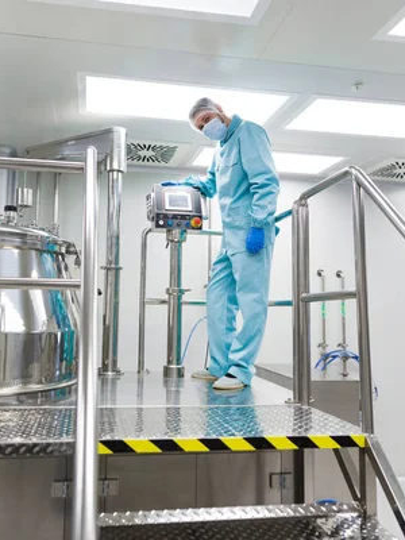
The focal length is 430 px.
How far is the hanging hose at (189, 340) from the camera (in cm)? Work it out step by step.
Opposite edges: (205, 315), (181, 363)
True span ~ 41.9 cm
Span in the image = sqrt((205 - 181)**2 + (363 - 315)**2) = 54 px
Depth = focal length * true span / span in the image = 430 * 41.9 / 54 = 333.6 cm
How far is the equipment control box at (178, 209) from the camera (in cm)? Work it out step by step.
Opposite edges: (146, 207), (203, 207)
True span ~ 33.7 cm
Span in the image = 203 - 146 = 57 px
Depth = focal length * true span / span in the image = 430 * 33.7 / 57 = 254.2 cm
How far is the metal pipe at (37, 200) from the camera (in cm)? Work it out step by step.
Opposite edges: (38, 171), (36, 223)
True span ~ 39.4 cm
Span in the image = sqrt((38 - 36)**2 + (223 - 171)**2) = 52 px
Depth = focal length * true span / span in the image = 430 * 39.4 / 52 = 325.8 cm
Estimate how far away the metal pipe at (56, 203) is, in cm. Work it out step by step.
Opposite edges: (56, 172), (55, 227)
True span ~ 41.2 cm
Span in the image = sqrt((56 - 55)**2 + (227 - 172)**2) = 55 px
Depth = focal length * true span / span in the image = 430 * 41.2 / 55 = 322.1 cm
